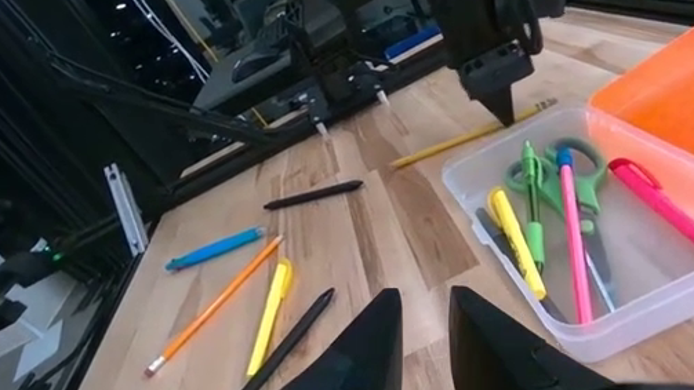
If you swept your gaze across the photo from one side edge to the other, which edge, left or right, should you start from to reach the yellow marker at pixel 516,241 as early as possible? right
From the camera's view, which way, right or left, would the pink pen at pixel 574,234 need to slide to meet the gripper? left
Assuming grippers parked at each side edge of the image and the closer one picks things up, will the right gripper pick up the pink pen at pixel 574,234? yes
